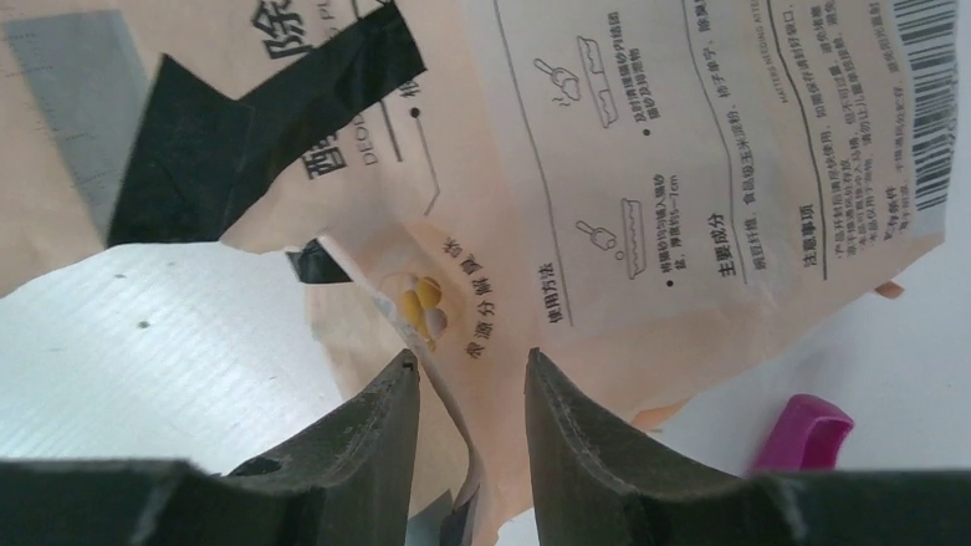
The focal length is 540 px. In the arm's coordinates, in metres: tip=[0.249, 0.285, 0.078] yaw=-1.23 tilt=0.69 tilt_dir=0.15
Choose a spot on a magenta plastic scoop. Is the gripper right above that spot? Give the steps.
Magenta plastic scoop: at (812, 428)
Spot straight below the gripper: (472, 359)
Offset right in the picture ≈ 0.158 m
Offset up in the picture ≈ -0.057 m
Picture right, in the arm's axes = (cos(yaw), sin(yaw)) = (cos(-1.23), sin(-1.23)) = (0.334, -0.942)
Picture up, in the arm's axes = (-sin(yaw), cos(yaw)) = (0.942, 0.334)
Move = offset right · picture right + offset up · picture up = 0.158 · (0.334, -0.942) + (-0.057) · (0.942, 0.334) = (-0.001, -0.168) m
Goal = tip + move = (0.249, 0.285) + (-0.001, -0.168) = (0.248, 0.117) m
Distance to move = √((-0.001)² + (-0.168)²) = 0.168 m
Lined up (within 0.02 m)? 0.168 ≥ 0.02, so no
